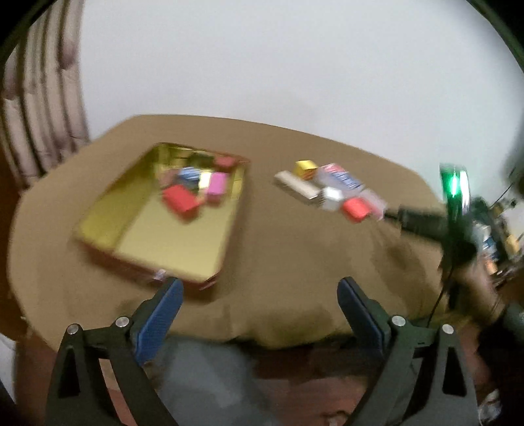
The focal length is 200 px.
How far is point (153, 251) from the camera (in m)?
0.231
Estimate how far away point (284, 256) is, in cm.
26.8
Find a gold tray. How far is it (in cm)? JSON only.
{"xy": [130, 225], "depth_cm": 24.8}
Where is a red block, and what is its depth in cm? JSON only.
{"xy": [177, 197], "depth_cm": 27.5}
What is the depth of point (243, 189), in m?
0.355
